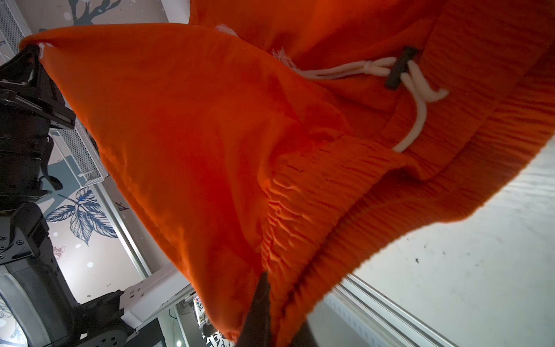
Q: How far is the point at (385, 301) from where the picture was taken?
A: Maybe 24.6 cm.
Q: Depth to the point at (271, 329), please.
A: It's roughly 6.2 cm from the lens.
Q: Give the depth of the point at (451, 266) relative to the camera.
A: It's roughly 16.2 cm from the lens.
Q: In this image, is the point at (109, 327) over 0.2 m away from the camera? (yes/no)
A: Yes.
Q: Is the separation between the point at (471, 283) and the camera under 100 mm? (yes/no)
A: No.
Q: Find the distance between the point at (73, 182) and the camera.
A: Looks like 57.9 cm.
